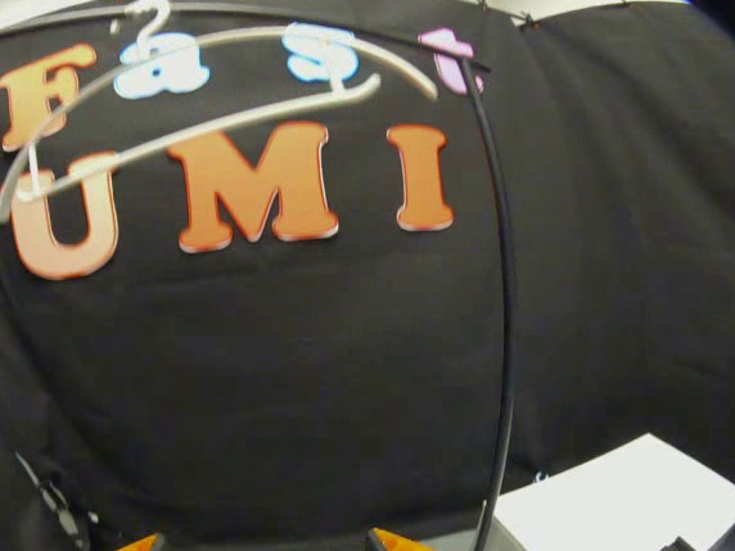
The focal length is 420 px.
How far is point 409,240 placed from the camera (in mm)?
1078

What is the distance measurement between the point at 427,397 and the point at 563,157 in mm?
1056

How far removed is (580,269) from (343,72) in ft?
3.35

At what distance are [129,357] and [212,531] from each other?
1.903ft

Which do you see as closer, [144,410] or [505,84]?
[144,410]

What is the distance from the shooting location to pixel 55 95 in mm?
760

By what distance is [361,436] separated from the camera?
966 mm

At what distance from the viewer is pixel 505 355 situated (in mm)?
577

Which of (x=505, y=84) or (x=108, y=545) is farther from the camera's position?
(x=505, y=84)

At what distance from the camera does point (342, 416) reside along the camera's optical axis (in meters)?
0.95

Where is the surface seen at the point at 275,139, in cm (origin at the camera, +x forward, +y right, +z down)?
(95.2, -20.1, -38.7)

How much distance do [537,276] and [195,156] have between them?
3.476 feet

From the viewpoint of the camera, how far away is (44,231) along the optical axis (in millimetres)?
751

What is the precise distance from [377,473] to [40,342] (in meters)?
0.95

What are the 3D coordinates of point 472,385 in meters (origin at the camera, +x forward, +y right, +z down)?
(1.088, 0.303, 0.328)

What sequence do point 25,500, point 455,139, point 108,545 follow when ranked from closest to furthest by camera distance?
point 25,500 → point 108,545 → point 455,139

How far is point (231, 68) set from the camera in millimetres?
938

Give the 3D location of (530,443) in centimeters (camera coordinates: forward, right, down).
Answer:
(126.9, 61.2, 61.7)

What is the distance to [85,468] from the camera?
2.429 feet

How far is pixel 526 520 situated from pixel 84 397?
39.49 inches

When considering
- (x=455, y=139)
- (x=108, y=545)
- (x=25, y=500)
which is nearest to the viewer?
(x=25, y=500)

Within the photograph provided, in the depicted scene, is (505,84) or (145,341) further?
(505,84)

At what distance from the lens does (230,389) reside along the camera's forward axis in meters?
0.87
